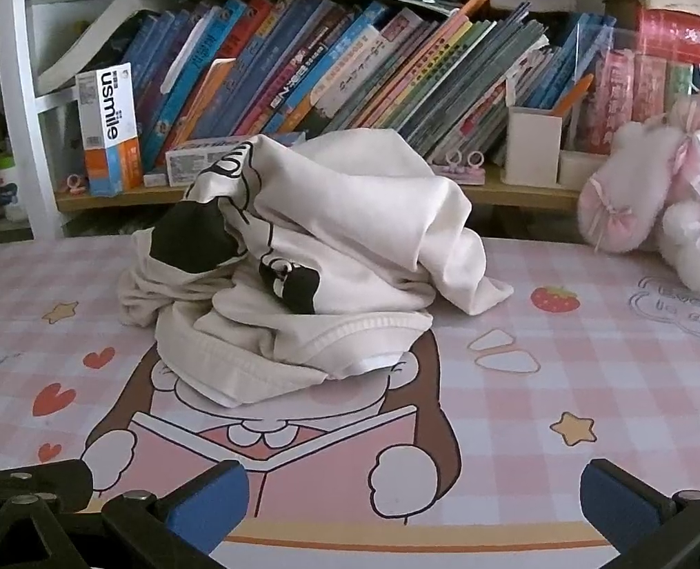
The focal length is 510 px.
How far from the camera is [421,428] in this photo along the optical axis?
0.257 meters

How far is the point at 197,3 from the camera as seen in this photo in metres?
0.518

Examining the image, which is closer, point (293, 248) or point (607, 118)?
point (293, 248)

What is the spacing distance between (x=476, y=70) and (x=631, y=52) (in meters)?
0.163

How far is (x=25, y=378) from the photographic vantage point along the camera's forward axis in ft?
1.014

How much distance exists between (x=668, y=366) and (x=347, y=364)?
208 mm

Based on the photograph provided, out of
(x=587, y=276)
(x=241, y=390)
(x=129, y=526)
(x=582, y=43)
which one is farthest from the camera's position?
(x=582, y=43)

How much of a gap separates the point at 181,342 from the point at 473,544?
0.677ft

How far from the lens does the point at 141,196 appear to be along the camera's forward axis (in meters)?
0.533

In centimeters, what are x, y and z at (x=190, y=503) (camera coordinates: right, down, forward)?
(-3.2, 4.2, 9.2)

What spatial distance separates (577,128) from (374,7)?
0.238 metres

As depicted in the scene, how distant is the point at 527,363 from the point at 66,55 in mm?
580

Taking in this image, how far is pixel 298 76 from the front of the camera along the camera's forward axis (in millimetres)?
514

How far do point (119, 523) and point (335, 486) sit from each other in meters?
0.165

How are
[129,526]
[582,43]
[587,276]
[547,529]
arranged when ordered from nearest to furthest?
[129,526] < [547,529] < [587,276] < [582,43]

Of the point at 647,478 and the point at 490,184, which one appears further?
the point at 490,184

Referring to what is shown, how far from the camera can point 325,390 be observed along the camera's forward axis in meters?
0.287

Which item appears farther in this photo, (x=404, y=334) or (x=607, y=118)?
(x=607, y=118)

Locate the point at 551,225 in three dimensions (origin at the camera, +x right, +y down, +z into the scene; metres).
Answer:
(0.198, -0.062, 0.486)

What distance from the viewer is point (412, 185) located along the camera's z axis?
30.3 centimetres

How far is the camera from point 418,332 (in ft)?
1.026

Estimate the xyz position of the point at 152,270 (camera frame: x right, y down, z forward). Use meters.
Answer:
(-0.131, -0.012, 0.325)

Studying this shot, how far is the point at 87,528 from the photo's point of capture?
0.074m
